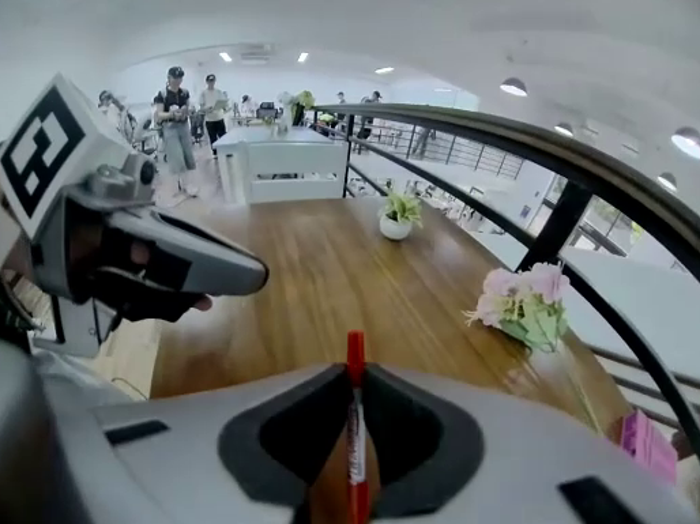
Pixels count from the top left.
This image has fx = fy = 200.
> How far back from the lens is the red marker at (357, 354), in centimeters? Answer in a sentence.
In this image, the depth of the red marker at (357, 354) is roughly 11.0 cm.
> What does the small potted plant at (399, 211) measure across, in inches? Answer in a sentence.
For the small potted plant at (399, 211), the width is 2.8 in.
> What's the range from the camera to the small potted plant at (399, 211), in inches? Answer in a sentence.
The camera is separated from the small potted plant at (399, 211) by 14.3 in.
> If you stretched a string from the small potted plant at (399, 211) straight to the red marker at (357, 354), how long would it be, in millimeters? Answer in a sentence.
The estimated distance from the red marker at (357, 354) to the small potted plant at (399, 211) is 303 mm.
